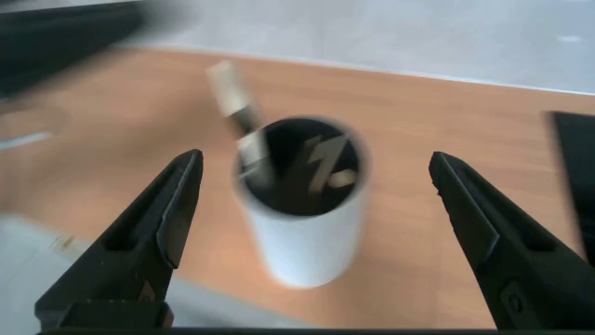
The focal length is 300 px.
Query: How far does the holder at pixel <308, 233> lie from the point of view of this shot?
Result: 0.314m
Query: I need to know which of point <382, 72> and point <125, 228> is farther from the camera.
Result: point <382, 72>
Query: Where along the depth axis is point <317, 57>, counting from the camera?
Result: 0.794m
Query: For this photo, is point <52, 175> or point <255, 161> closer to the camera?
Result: point <255, 161>
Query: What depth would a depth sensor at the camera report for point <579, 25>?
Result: 0.564m
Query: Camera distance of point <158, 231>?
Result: 0.084m
